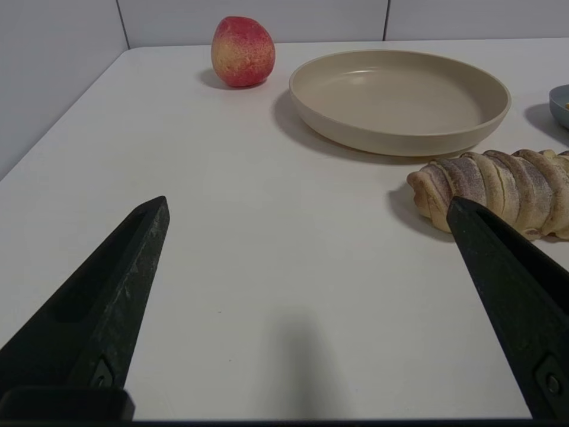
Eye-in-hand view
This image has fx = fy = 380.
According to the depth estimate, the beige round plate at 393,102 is 16.0 in from the camera.
